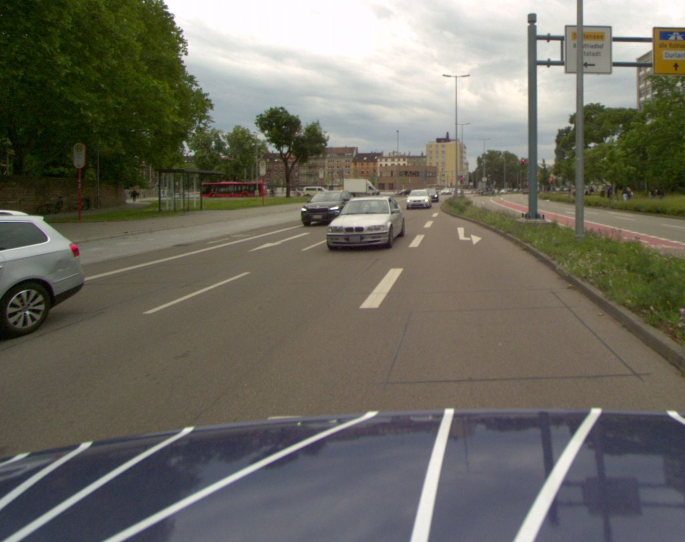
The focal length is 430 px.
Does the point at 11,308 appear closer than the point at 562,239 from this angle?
Yes

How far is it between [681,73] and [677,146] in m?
32.8

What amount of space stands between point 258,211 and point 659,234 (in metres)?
24.5

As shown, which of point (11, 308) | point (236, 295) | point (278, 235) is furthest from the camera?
point (278, 235)

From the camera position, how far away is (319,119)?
5349cm

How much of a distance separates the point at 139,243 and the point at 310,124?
40.5m

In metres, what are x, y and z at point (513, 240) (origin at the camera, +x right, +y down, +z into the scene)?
(4.86, -0.77, 11.68)

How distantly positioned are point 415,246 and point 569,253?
15.6 feet

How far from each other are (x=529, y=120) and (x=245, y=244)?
1064cm

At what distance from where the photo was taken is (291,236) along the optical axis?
57.6ft

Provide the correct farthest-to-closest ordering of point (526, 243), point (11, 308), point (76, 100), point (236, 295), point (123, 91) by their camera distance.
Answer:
point (123, 91), point (76, 100), point (526, 243), point (236, 295), point (11, 308)

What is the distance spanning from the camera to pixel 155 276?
10.8 meters

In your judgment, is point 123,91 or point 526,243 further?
point 123,91

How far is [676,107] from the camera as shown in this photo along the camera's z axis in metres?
36.6

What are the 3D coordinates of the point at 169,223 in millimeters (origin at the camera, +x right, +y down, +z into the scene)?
(-7614, -2389, 22668)

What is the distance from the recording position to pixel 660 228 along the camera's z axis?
15.5 metres

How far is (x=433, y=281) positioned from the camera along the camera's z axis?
315 inches

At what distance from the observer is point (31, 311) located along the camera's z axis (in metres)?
6.41

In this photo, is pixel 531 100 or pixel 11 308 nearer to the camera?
pixel 11 308

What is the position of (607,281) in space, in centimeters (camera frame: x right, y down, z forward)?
(390, 23, 583)

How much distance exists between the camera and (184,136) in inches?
1413

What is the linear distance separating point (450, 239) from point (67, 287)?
32.6ft

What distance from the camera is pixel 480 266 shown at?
9.04 meters
